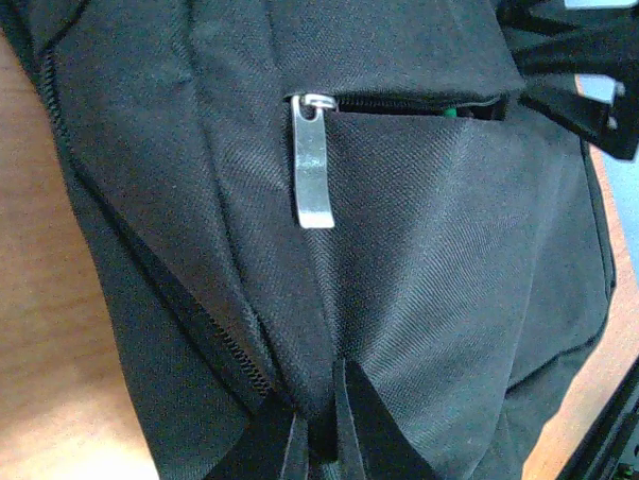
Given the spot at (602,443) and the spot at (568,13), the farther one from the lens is the spot at (602,443).
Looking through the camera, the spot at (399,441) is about 6.1 cm away.
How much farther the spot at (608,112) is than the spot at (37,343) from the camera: 5.5 cm.
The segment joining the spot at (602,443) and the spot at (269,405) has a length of 41.4 cm.
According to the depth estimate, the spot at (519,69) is 19.2 cm from the camera.
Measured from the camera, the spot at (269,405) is 7.2 cm away.
